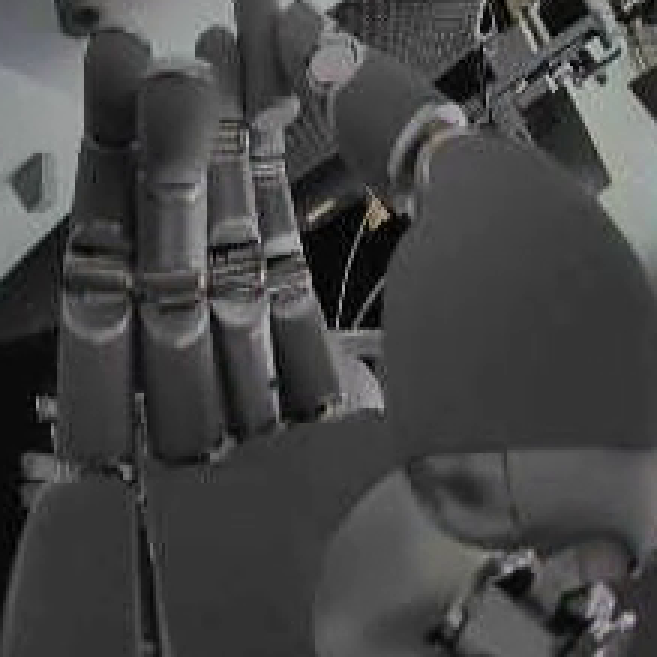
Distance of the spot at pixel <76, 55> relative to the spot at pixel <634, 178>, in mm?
3940 millimetres
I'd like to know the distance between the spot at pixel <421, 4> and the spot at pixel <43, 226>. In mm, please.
309 millimetres
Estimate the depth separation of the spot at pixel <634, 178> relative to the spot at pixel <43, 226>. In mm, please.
2562 millimetres
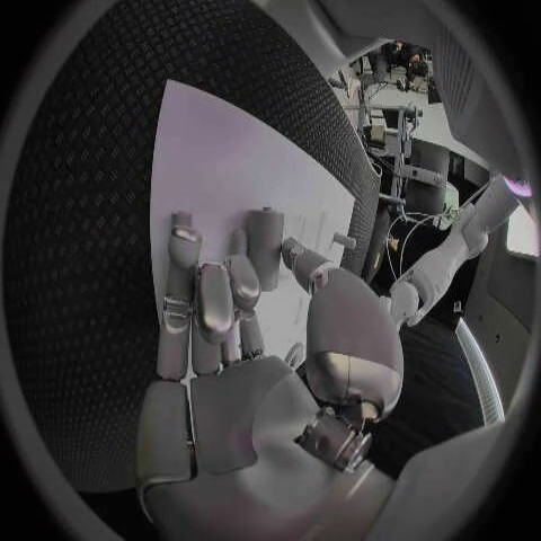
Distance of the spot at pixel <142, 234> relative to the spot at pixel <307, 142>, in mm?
198 millimetres
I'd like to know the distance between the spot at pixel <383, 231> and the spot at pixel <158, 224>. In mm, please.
1711 millimetres
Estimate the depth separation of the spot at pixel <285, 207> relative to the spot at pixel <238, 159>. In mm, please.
54 millimetres
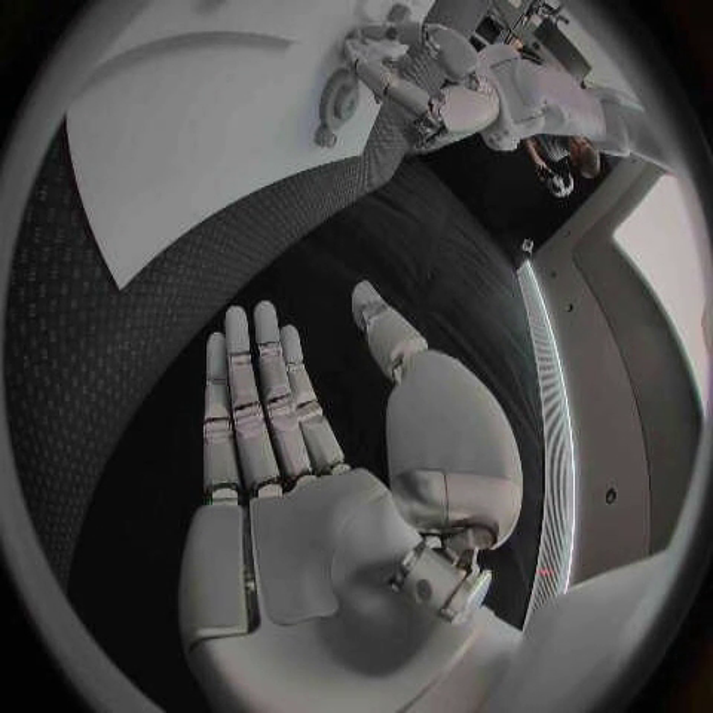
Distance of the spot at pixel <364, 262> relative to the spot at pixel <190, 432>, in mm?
366 millimetres
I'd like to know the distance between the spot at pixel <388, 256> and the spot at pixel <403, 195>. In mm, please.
292 millimetres
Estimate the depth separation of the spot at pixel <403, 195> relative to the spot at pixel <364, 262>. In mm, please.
176 millimetres
